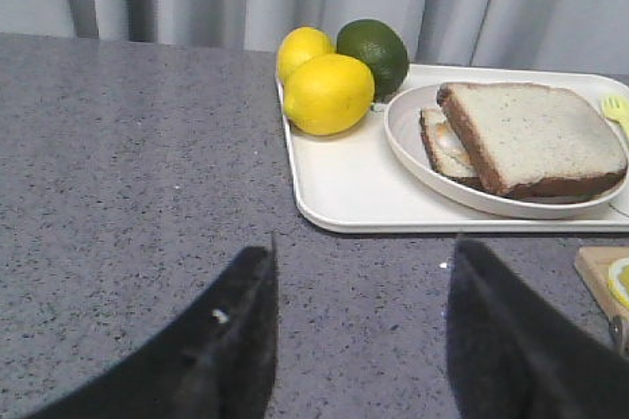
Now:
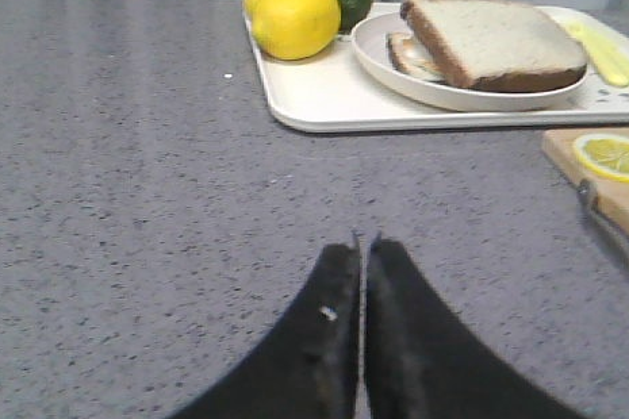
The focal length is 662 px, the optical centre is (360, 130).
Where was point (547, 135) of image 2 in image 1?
[581, 253]
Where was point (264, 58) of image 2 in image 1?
[294, 133]
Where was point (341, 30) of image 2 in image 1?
[374, 99]
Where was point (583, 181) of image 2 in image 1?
[616, 318]
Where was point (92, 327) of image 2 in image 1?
out of view
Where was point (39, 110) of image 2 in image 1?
[64, 191]
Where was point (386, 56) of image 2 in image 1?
[418, 138]
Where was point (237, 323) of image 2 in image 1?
out of view
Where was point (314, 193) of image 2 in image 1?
[335, 316]
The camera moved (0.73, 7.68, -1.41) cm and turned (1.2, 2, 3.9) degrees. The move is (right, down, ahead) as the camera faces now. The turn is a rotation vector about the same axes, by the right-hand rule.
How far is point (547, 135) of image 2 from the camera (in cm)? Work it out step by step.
Match in image 1: (581, 253)
Lens distortion: small
Corrected for the turn = (581, 253) rotated by (-1.2, -2, -3.9) degrees = (565, 251)
Disparity in y = 251 − 135 = 116 px
Pixels from centre = 251 − 130 = 121 px
Depth = (focal length × move down − pixels from centre × move ahead) ÷ disparity = (662 × 7.68 − 121 × (-1.41)) ÷ 116 = (5084.16 − (-170.61)) ÷ 116 = 5254.77 ÷ 116 = 45.3 cm
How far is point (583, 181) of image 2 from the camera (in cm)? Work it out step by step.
Match in image 1: (616, 318)
Lens distortion: small
Corrected for the turn = (616, 318) rotated by (-1.2, -2, -3.9) degrees = (604, 314)
Disparity in y = 314 − 181 = 133 px
Pixels from centre = 314 − 130 = 184 px
Depth = (focal length × move down − pixels from centre × move ahead) ÷ disparity = (662 × 7.68 − 184 × (-1.41)) ÷ 133 = (5084.16 − (-259.44)) ÷ 133 = 5343.6 ÷ 133 = 40.2 cm
